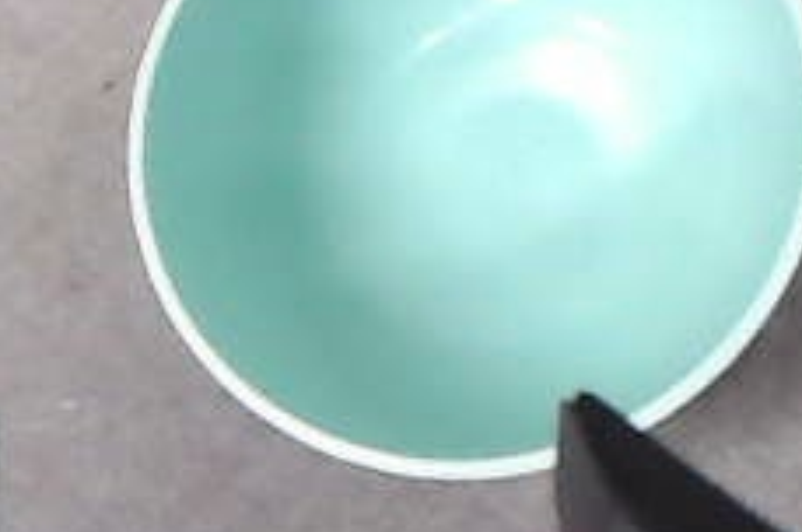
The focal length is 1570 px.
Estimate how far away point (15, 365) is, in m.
0.341
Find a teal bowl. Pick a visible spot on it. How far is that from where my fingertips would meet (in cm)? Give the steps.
Where the fingertips would meet: at (278, 451), depth ≈ 12.3 cm
Teal bowl: at (485, 110), depth ≈ 32.5 cm
Ahead = object depth - fingertip depth = 32.5 - 12.3 = 20.2 cm
Right of the fingertips ≈ 4.4 cm
Down from the fingertips ≈ -2.2 cm
Straight-line distance = √(ahead² + right² + down²) = √(20.2² + 4.4² + (-2.2)²) = 20.8 cm
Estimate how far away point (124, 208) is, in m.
0.345
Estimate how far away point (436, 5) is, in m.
0.328
